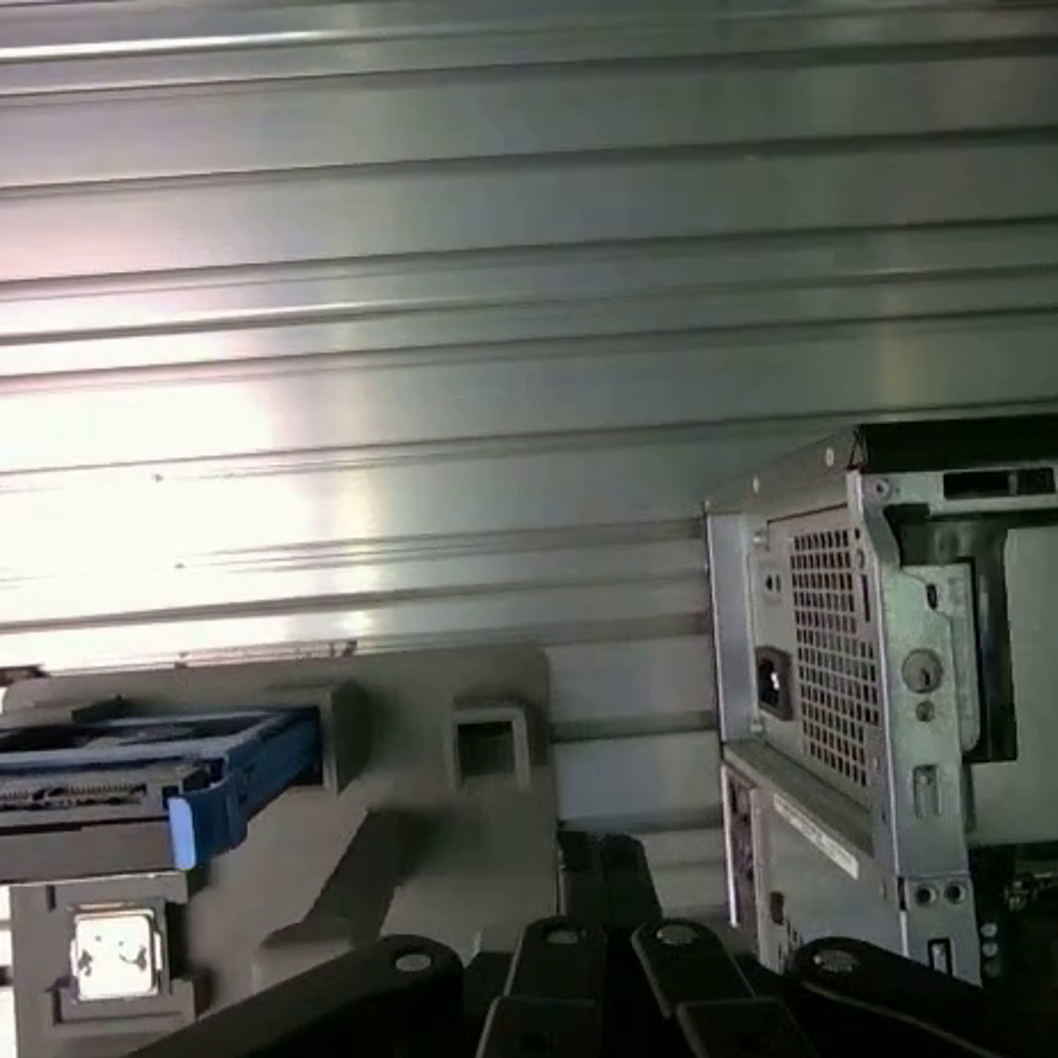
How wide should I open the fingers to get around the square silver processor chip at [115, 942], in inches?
It's about 1.3 inches across.
